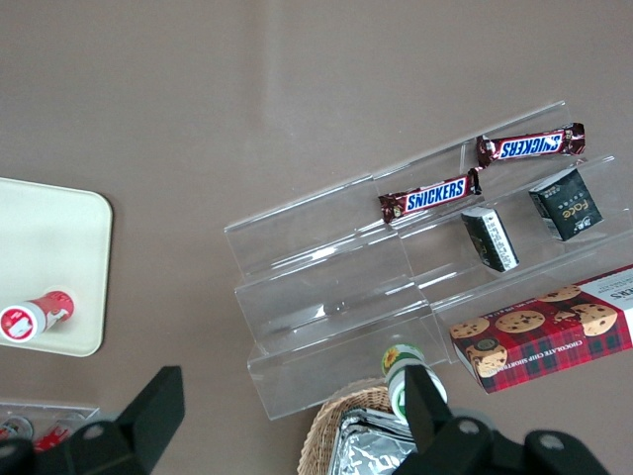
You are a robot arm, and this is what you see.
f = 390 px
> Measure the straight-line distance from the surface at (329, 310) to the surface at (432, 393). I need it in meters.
~0.462m
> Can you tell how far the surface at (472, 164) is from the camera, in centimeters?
~55.3cm
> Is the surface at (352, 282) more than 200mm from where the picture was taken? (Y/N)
Y
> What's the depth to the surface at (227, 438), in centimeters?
~61.4cm
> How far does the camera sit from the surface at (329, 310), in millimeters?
~577mm
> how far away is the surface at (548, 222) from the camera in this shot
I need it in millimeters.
~488mm
